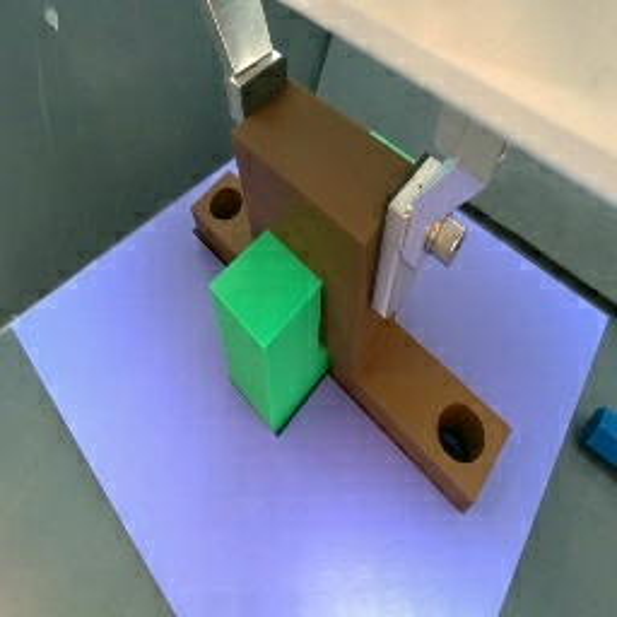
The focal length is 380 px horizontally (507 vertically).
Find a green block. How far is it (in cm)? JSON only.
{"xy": [266, 300], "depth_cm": 13.6}
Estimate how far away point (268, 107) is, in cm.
13.5
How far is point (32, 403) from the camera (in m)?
0.23
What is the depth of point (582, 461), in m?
0.23
